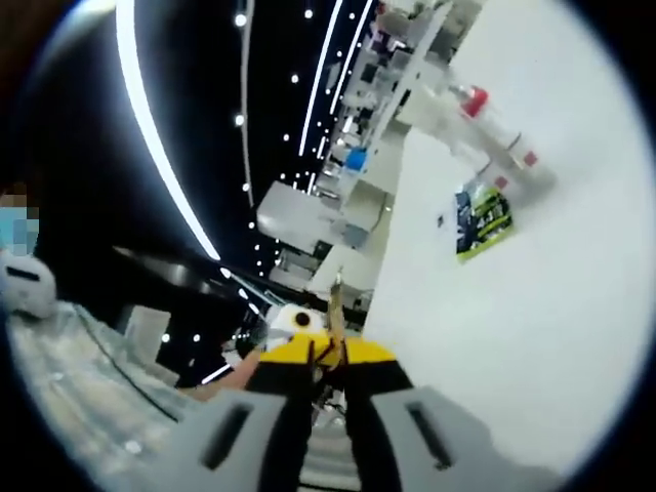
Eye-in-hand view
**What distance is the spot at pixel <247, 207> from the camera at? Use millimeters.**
4465 mm.

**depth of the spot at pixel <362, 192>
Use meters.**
3.752 m.

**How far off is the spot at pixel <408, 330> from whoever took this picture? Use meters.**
0.354 m.

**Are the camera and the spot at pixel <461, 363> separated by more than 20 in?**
No.

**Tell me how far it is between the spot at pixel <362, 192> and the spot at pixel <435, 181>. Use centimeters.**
337.7 cm.

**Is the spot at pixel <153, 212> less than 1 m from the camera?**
No.

